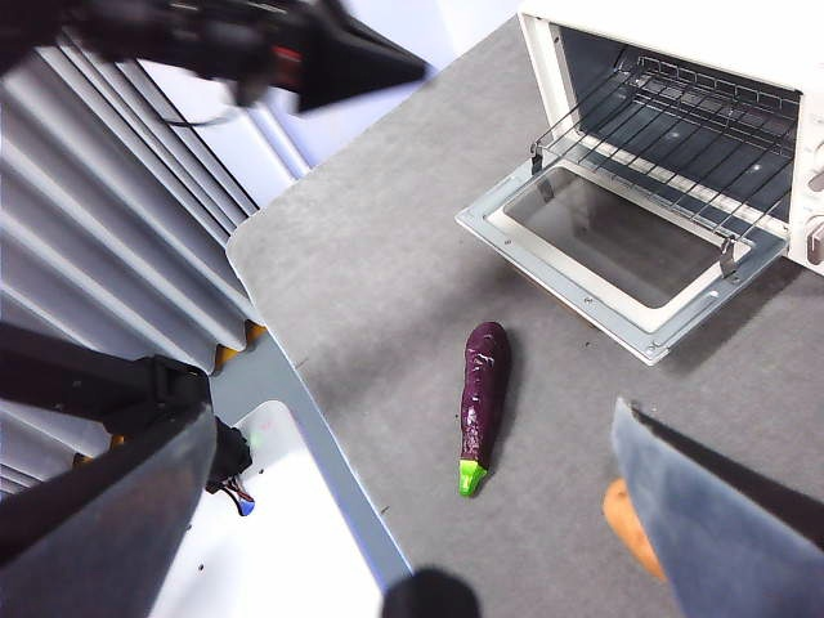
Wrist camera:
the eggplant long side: 160 mm
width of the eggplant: 40 mm
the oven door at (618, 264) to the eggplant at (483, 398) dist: 203 mm
